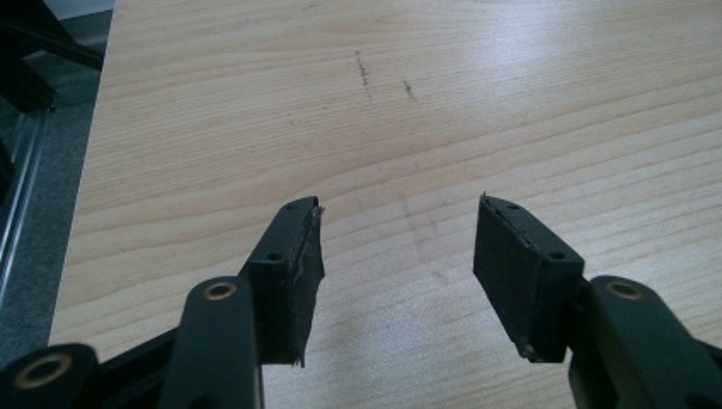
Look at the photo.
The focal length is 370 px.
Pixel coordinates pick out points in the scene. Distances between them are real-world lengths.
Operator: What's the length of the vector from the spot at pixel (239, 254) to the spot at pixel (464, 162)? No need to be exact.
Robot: Approximately 105 millimetres
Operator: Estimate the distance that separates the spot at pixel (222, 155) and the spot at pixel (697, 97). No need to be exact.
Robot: Approximately 231 millimetres
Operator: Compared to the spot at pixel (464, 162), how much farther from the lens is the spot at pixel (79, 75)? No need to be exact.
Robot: Approximately 1095 millimetres
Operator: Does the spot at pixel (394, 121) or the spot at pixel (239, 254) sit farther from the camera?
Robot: The spot at pixel (394, 121)
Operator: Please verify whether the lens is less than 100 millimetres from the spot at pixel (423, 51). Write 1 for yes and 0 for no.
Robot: 0
